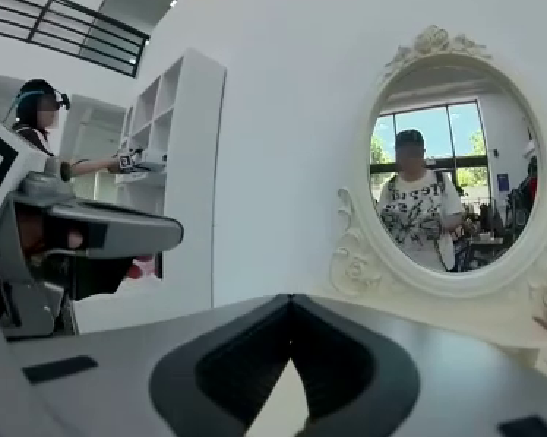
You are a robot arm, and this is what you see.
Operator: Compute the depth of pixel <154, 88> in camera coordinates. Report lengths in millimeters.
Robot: ~1212 mm
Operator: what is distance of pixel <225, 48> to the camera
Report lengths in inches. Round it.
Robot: ~43 in
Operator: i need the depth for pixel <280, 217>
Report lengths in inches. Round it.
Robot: ~31 in
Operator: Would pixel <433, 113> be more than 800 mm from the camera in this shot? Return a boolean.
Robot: False
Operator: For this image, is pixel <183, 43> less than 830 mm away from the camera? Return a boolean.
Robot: False
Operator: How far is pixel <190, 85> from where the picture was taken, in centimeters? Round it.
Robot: ~93 cm
